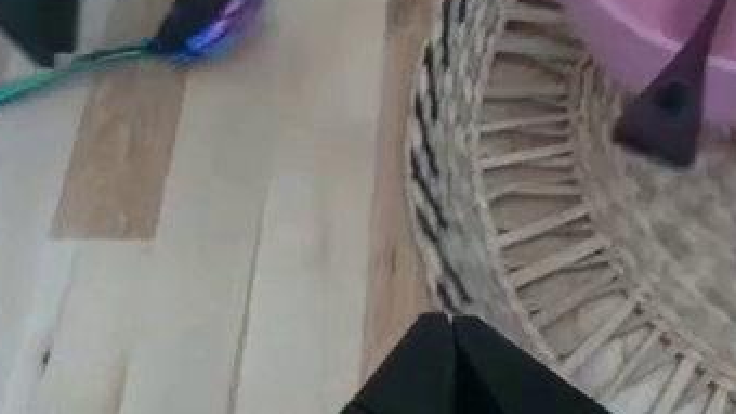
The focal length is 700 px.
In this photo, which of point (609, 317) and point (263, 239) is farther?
point (263, 239)

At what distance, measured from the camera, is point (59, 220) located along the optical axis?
0.298m

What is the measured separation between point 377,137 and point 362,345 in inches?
3.48

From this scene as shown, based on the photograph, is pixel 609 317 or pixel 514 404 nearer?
pixel 514 404

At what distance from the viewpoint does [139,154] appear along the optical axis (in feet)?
1.006

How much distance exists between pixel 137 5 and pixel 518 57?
18.4cm

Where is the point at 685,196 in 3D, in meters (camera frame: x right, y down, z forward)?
(0.120, -0.004, 0.262)

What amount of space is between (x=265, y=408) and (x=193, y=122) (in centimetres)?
13.0

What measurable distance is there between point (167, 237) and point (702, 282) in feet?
0.675

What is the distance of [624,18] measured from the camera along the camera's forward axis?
0.687 feet

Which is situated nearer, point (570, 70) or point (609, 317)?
point (609, 317)

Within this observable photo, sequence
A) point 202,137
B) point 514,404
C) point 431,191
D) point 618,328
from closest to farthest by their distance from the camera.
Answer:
point 514,404, point 618,328, point 431,191, point 202,137

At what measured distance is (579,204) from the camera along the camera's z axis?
0.266 m

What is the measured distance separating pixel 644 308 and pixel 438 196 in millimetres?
86

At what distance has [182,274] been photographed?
0.280 m

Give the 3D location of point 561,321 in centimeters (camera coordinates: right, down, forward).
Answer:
(6.9, 4.1, 24.8)

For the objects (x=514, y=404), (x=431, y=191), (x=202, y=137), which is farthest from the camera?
(x=202, y=137)

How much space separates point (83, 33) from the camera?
341mm

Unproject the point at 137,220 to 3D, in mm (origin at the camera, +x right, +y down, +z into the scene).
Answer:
(-95, 5, 293)

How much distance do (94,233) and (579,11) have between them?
8.16 inches

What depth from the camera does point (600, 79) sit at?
288mm

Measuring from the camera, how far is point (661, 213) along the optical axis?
260 millimetres

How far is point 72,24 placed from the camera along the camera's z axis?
0.317m
